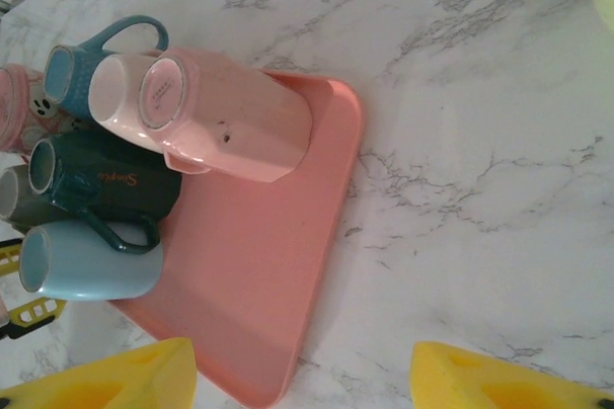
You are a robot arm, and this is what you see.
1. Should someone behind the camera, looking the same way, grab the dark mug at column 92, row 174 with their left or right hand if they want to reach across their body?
right
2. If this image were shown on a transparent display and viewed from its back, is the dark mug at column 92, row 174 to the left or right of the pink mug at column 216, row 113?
right
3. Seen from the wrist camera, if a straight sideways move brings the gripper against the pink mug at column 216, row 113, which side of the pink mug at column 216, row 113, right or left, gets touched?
right
